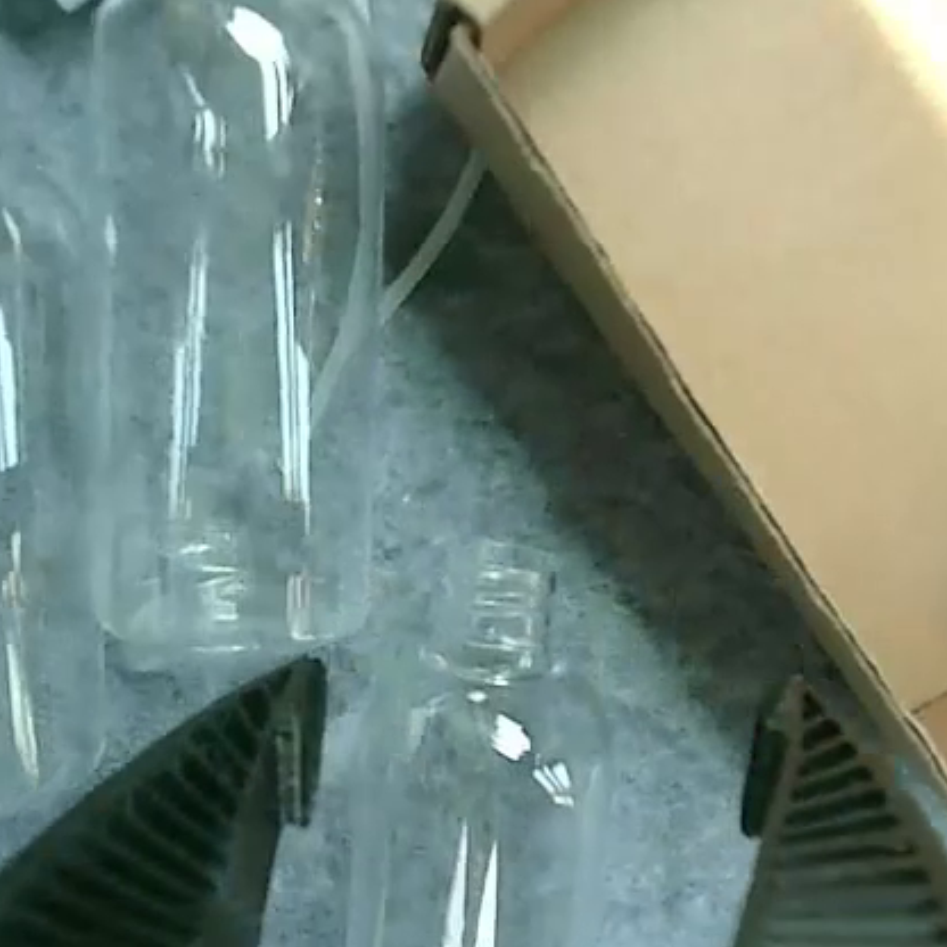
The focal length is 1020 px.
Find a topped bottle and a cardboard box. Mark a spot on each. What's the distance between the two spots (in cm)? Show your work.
Topped bottle: pixel (235, 78), depth ≈ 15.8 cm
Cardboard box: pixel (811, 174), depth ≈ 16.8 cm
Gap across the image ≈ 9.3 cm
Depth gap = 16.8 − 15.8 = 1.0 cm
Straight-line distance = √(gap across the image² + depth gap²) = √(9.3² + 1.0²) = 9.4 cm
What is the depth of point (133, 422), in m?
0.174
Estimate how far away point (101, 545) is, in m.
0.177
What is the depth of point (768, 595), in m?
0.183
